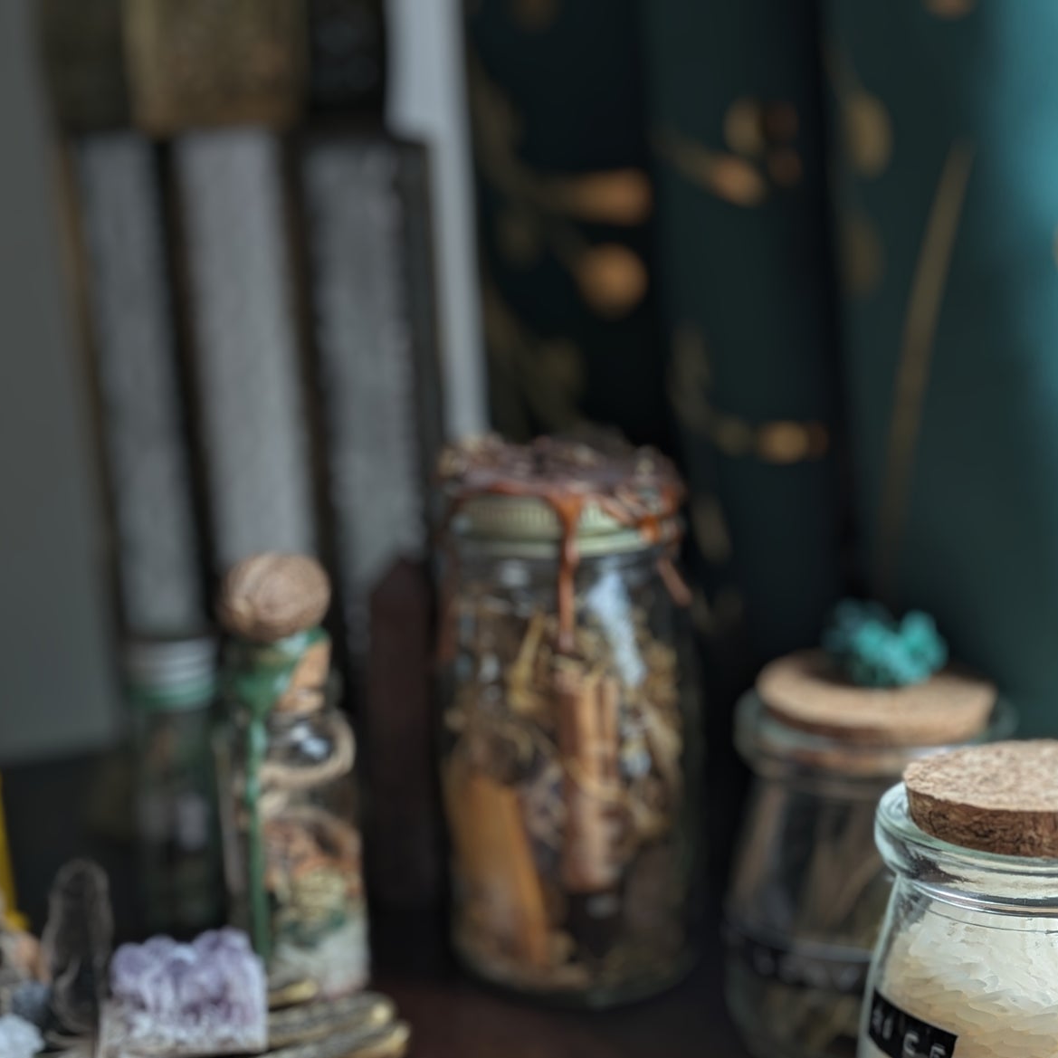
Depth reading at the cork stopper lid near 1038,798? Answer in cm.
Roughly 62.3 cm
Depth reading at the cinnamon stick in jar near 589,778? Answer in cm.
Roughly 74.5 cm
Depth reading at point 757,984? Answer in cm.
Roughly 73.4 cm
Depth reading at point 160,888? Answer in cm.
Roughly 81.4 cm
Depth reading at point 288,1024? Answer in cm.
Roughly 72.2 cm
